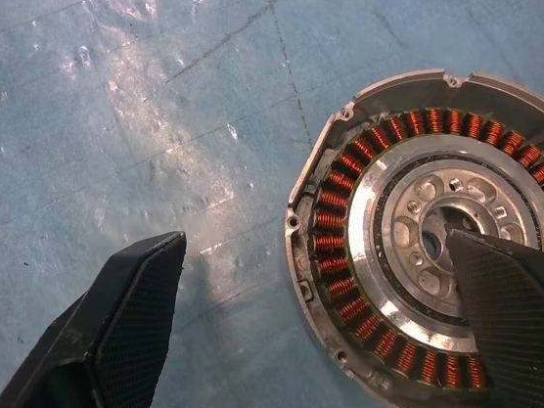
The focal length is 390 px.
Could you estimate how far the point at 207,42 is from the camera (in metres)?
0.15

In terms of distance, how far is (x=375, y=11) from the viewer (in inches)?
6.20

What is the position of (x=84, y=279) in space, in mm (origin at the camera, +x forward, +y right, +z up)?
(123, -60, -24)

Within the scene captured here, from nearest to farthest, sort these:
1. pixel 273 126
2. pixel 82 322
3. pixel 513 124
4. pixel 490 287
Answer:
pixel 82 322
pixel 490 287
pixel 513 124
pixel 273 126

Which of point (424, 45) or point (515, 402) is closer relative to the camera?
point (515, 402)

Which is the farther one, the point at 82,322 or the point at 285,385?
the point at 285,385

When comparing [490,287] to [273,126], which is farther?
[273,126]

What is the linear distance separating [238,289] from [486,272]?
7.1 centimetres

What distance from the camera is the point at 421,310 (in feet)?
0.35

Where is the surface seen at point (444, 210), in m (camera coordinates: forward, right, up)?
(0.119, 0.053, -0.002)

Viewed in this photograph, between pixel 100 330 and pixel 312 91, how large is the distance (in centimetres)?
11.3

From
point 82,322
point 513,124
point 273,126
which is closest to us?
point 82,322

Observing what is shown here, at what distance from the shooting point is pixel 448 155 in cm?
11.7

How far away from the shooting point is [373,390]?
98 millimetres

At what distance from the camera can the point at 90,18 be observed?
0.483ft

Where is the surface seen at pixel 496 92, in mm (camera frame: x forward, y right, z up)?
(113, 67, 33)

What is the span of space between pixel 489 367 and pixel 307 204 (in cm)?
5.9

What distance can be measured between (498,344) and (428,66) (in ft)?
0.37

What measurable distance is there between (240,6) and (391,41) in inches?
2.46

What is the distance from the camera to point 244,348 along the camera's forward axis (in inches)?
4.72

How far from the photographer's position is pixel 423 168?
0.12 m

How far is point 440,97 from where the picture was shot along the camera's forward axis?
11.9 centimetres
